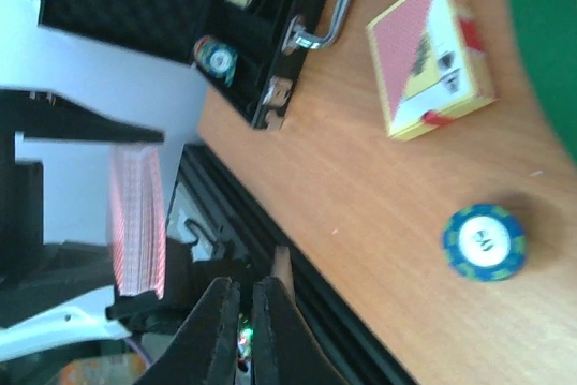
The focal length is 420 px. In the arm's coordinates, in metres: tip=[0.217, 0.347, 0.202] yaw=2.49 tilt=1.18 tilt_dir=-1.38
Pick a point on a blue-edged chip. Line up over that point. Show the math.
Blue-edged chip: at (484, 238)
Going straight down, the gripper lands: right of the image
Offset right in the image ≈ -0.054 m
Offset up in the image ≈ 0.016 m
Image right, in the arm's axes = (cos(yaw), sin(yaw)) = (cos(2.49), sin(2.49)) = (-0.795, 0.606)
Image up, in the arm's axes = (-sin(yaw), cos(yaw)) = (-0.606, -0.795)
Move = offset right · image right + offset up · image up = -0.054 · (-0.795, 0.606) + 0.016 · (-0.606, -0.795) = (0.033, -0.045) m
Goal = tip + move = (0.217, 0.347) + (0.033, -0.045) = (0.250, 0.302) m
Distance to move = √(0.033² + (-0.045)²) = 0.056 m
Lined up before the move (within 0.02 m)? 0.056 ≥ 0.02, so no
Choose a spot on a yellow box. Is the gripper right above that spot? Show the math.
Yellow box: at (427, 49)
Going straight down, the gripper lands: right of the image
Offset right in the image ≈ -0.076 m
Offset up in the image ≈ 0.133 m
Image right, in the arm's axes = (cos(yaw), sin(yaw)) = (cos(2.49), sin(2.49)) = (-0.795, 0.606)
Image up, in the arm's axes = (-sin(yaw), cos(yaw)) = (-0.606, -0.795)
Move = offset right · image right + offset up · image up = -0.076 · (-0.795, 0.606) + 0.133 · (-0.606, -0.795) = (-0.020, -0.152) m
Goal = tip + move = (0.217, 0.347) + (-0.020, -0.152) = (0.197, 0.195) m
Distance to move = √((-0.020)² + (-0.152)²) = 0.153 m
Lined up (within 0.02 m)? 0.153 ≥ 0.02, so no
